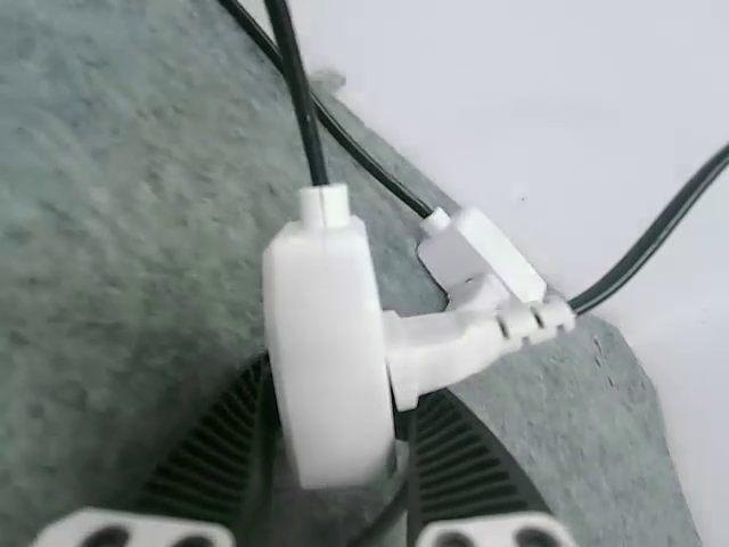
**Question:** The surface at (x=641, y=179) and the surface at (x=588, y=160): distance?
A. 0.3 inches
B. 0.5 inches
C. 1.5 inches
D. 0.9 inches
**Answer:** C. 1.5 inches

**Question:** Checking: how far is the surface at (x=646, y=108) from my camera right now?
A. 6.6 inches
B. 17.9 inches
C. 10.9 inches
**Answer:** C. 10.9 inches

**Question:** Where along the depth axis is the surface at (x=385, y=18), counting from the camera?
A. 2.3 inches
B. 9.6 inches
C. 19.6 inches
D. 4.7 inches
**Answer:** B. 9.6 inches

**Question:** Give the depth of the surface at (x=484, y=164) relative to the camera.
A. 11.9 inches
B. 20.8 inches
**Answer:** A. 11.9 inches

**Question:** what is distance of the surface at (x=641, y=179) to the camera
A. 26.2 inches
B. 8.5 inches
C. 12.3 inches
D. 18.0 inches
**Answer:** C. 12.3 inches

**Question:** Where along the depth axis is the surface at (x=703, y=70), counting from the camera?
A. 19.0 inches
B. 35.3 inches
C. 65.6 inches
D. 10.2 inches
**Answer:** D. 10.2 inches

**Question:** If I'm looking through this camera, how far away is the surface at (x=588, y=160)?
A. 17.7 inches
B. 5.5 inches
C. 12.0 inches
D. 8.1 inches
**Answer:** C. 12.0 inches

